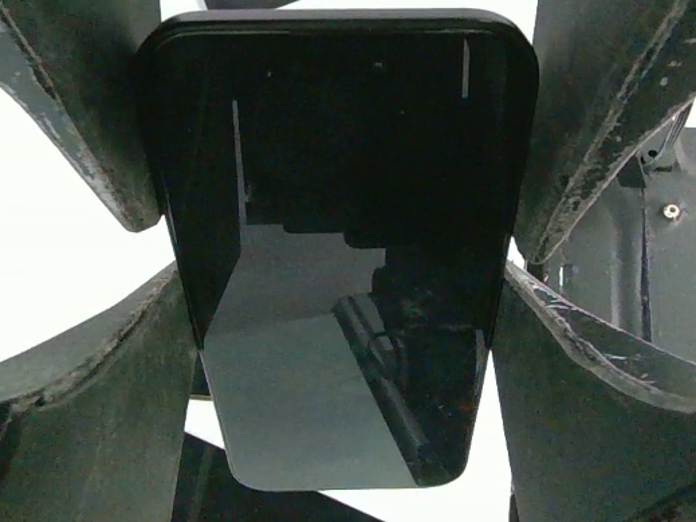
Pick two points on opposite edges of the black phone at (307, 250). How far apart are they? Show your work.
Physical size ~ 6.7 cm
Edges: (176, 250), (506, 250)
Apparent size = 506 - 176 = 330 px
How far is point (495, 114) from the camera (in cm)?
10.2
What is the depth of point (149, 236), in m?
0.40
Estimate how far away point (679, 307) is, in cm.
33.9
